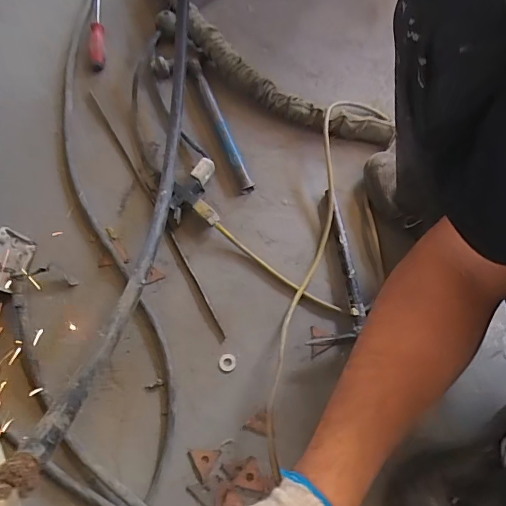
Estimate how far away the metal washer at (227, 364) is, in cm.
58.7
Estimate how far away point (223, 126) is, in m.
0.719
